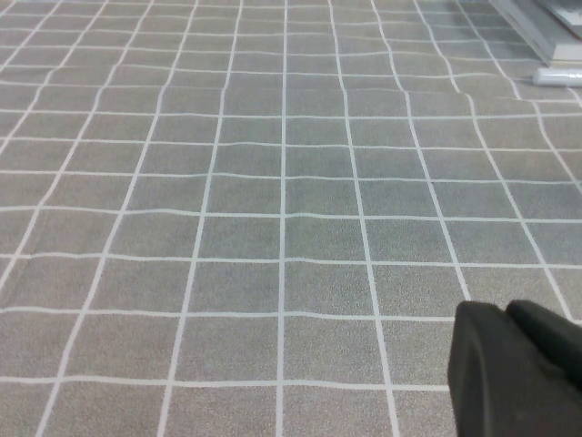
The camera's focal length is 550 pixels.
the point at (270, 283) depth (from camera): 29.3 cm
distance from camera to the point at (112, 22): 57.4 cm
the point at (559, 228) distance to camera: 31.5 cm
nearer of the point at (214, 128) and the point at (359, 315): the point at (359, 315)
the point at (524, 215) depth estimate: 32.4 cm
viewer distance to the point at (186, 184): 36.4 cm
